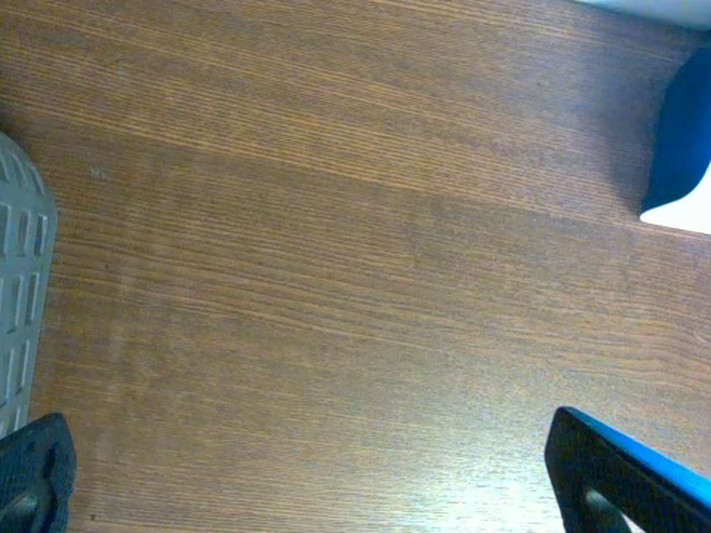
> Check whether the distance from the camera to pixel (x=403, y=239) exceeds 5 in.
Yes.
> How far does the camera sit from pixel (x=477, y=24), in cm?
33.8 cm.
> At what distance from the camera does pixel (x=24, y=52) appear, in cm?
28.5 cm.
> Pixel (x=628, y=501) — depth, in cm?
7.3 cm.
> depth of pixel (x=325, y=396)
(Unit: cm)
32.2 cm.
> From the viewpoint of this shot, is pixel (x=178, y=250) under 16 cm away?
No.
